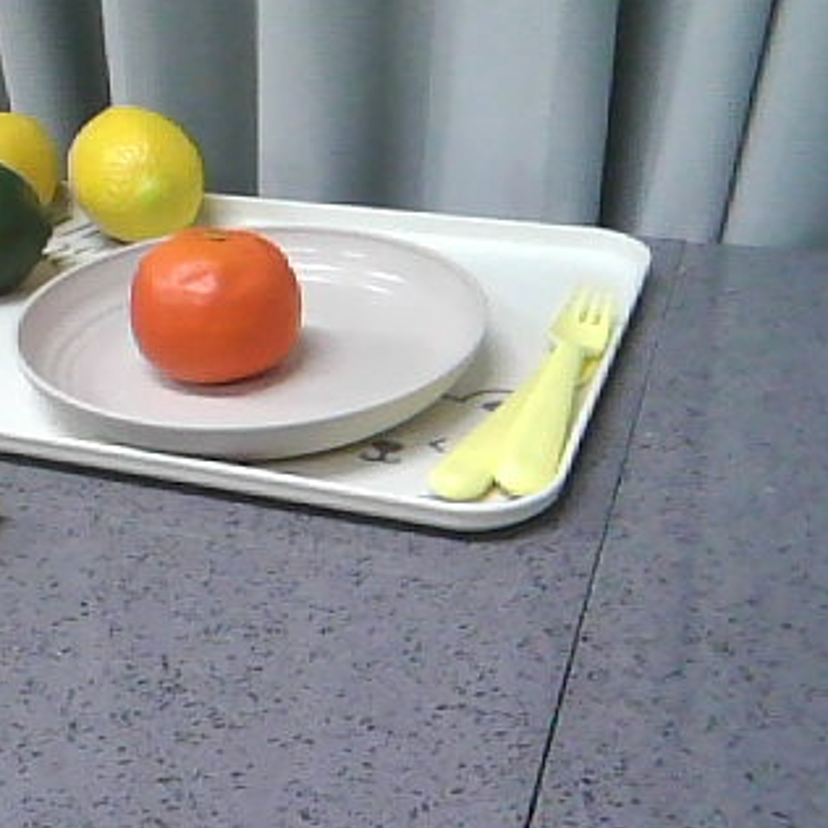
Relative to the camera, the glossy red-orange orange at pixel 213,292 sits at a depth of 51 centimeters.
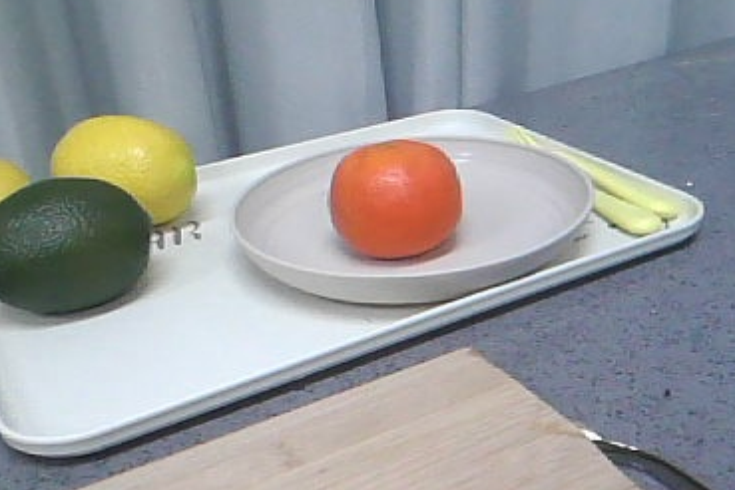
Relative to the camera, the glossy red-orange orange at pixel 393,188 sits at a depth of 48 centimeters.
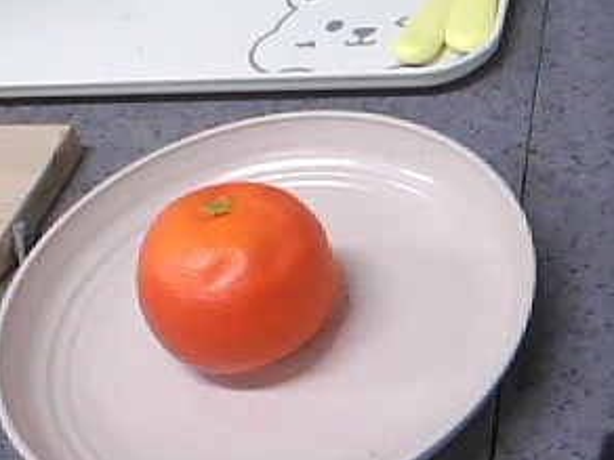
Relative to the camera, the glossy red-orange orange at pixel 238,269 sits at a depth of 33 centimeters.
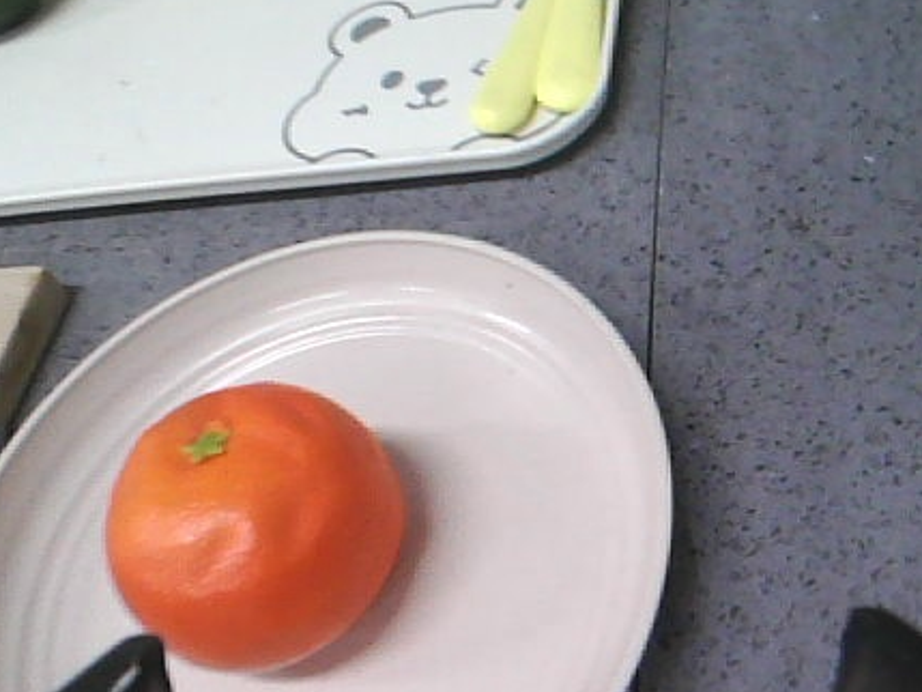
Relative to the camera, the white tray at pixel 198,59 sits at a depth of 45 centimeters.
